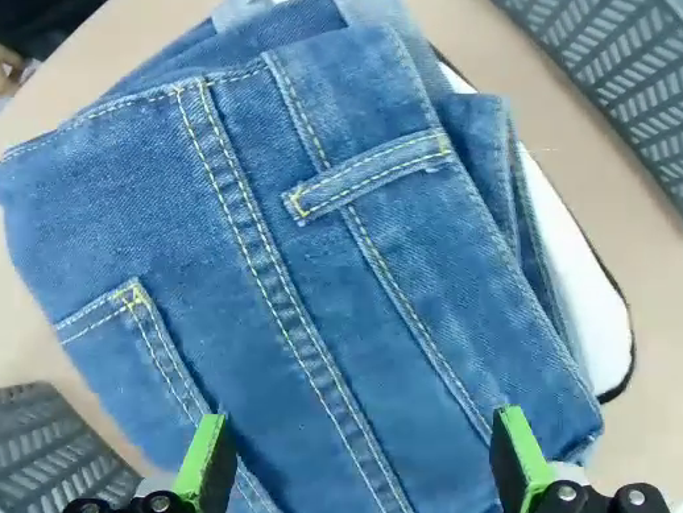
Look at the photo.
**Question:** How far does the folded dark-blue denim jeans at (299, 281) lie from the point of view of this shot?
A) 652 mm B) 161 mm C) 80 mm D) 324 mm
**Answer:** B

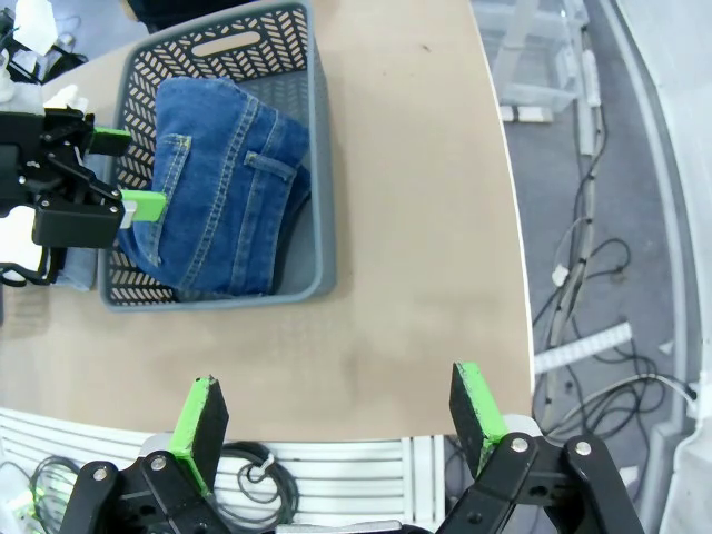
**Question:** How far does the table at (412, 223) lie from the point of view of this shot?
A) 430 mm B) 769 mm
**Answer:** A

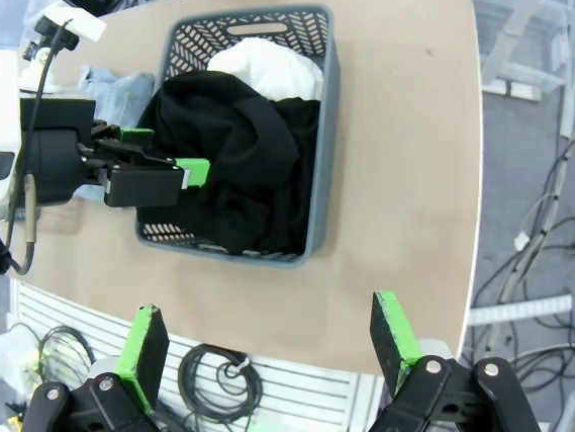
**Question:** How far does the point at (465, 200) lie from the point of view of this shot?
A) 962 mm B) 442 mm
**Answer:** B

